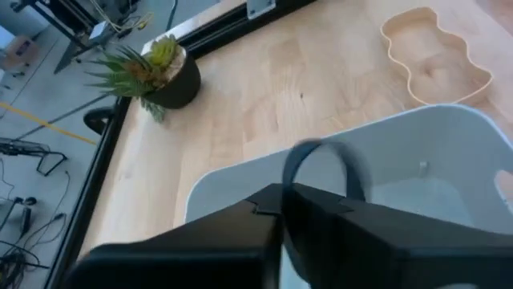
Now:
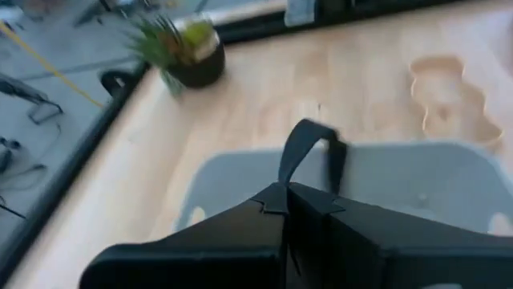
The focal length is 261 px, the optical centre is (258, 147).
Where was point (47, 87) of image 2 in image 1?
[46, 139]
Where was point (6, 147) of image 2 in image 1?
[24, 205]
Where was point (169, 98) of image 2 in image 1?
[155, 124]
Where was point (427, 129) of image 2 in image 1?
[414, 91]
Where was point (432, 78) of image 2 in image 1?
[408, 36]
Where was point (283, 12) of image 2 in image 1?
[244, 5]
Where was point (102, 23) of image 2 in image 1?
[81, 63]
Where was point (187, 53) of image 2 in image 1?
[158, 76]
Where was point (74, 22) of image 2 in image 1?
[55, 69]
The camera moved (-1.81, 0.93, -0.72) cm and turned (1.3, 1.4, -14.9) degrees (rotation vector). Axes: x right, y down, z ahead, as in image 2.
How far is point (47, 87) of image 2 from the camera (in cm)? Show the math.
Same point in image 1: (46, 139)
Lens distortion: small
Without the rotation = (46, 139) rotated by (-1.3, -1.4, 14.9) degrees = (45, 89)
Shift in x = 45 − 47 = -2 px, too small to triangulate
Depth ≈ 291.3 cm
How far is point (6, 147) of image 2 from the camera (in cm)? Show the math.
Same point in image 1: (24, 205)
Lens distortion: small
Without the rotation = (24, 205) rotated by (-1.3, -1.4, 14.9) degrees = (4, 148)
Shift in x = 4 − 6 = -2 px, too small to triangulate
Depth ≈ 224.5 cm
